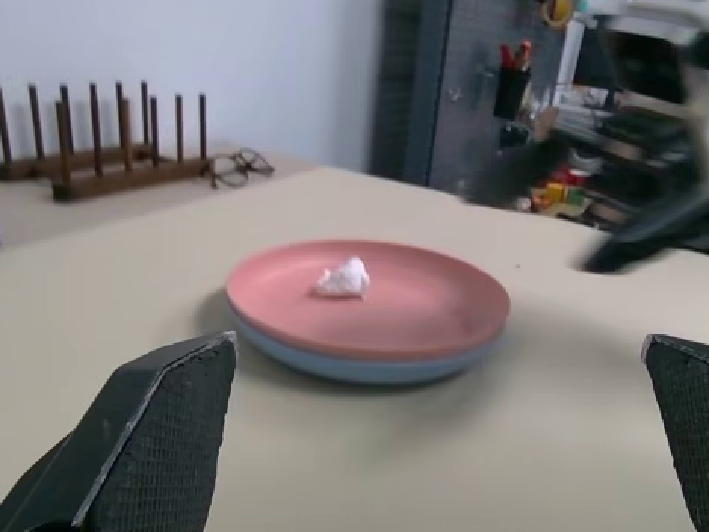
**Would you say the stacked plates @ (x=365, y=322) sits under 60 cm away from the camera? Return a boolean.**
True

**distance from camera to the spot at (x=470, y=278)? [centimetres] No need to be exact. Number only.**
46

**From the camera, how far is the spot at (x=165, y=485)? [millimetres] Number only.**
73

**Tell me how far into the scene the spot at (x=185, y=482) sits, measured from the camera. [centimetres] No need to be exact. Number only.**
8

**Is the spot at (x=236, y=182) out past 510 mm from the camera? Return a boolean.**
True

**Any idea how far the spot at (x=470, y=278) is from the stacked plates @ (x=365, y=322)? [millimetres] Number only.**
99

